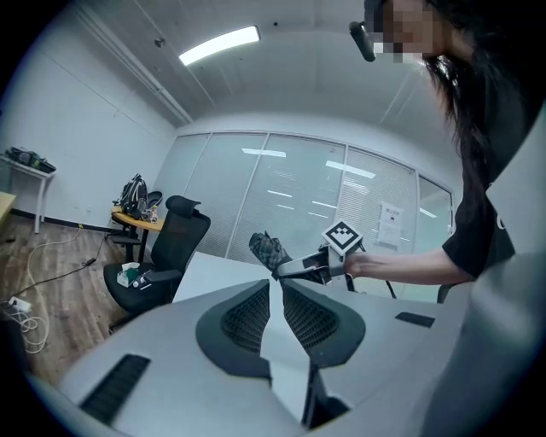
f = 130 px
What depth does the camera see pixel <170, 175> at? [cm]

189.7

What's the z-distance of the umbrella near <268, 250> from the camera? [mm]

300

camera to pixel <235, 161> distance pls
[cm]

167.1

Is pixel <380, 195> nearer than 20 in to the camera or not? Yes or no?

No.

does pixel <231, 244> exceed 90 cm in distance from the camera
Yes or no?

Yes.

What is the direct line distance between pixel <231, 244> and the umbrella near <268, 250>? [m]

1.282

